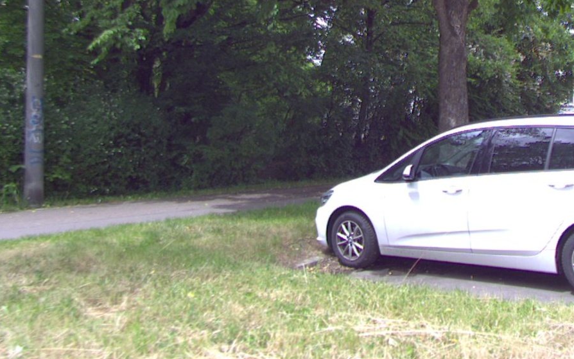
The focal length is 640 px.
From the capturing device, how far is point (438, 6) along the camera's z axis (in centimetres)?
1069

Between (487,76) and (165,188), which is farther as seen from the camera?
(487,76)

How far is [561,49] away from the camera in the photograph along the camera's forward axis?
827 inches

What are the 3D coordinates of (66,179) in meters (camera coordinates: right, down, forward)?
(-4.27, -0.03, 13.05)

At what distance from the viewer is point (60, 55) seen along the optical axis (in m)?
14.6

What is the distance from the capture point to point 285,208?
1015cm

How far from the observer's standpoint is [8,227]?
967 cm

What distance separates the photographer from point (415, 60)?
1617 centimetres

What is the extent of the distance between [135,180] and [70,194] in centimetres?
323

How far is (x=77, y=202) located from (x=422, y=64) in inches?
352

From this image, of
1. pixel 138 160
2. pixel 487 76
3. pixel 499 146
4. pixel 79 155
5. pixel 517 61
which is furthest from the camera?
pixel 517 61

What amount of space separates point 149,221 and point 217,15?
1121 cm

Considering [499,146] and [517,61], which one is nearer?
[499,146]

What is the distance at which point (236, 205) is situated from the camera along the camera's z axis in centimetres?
1145

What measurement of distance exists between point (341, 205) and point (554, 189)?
8.81ft

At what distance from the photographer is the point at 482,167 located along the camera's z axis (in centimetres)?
624

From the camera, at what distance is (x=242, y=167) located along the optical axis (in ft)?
54.6

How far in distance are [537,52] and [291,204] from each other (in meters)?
13.3

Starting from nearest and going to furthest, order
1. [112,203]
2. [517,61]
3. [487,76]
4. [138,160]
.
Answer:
1. [112,203]
2. [138,160]
3. [487,76]
4. [517,61]

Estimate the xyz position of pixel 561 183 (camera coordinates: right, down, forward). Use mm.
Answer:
(2504, 45, 5617)

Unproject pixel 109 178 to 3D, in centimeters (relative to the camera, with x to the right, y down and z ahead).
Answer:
(-367, -5, 1384)

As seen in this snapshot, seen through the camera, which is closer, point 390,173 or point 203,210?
point 390,173

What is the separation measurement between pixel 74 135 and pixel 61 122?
52 cm
